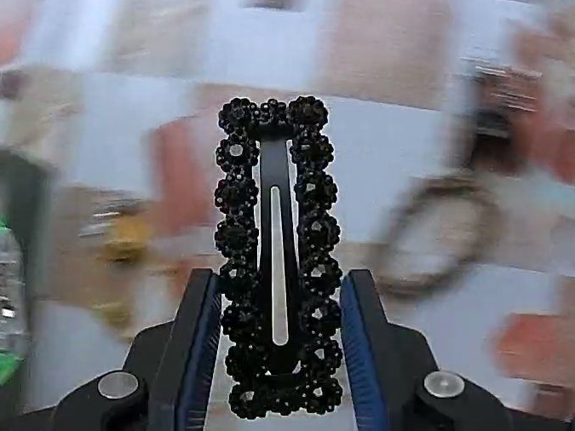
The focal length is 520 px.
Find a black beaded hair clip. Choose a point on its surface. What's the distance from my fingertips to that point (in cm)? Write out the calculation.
Where the fingertips would meet: at (282, 299), depth: about 12.9 cm
Black beaded hair clip: at (274, 376), depth: about 12.1 cm
Forward = object depth - fingertip depth = 12.1 - 12.9 = -0.8 cm
Right of the fingertips: about -0.2 cm
Down from the fingertips: about 1.8 cm
Straight-line distance = sqrt(forward^2 + right^2 + down^2) = sqrt((-0.8)^2 + (-0.2)^2 + 1.8^2) = 2.0 cm
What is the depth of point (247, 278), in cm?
12.5
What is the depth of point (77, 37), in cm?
30.3
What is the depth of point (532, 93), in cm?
23.2
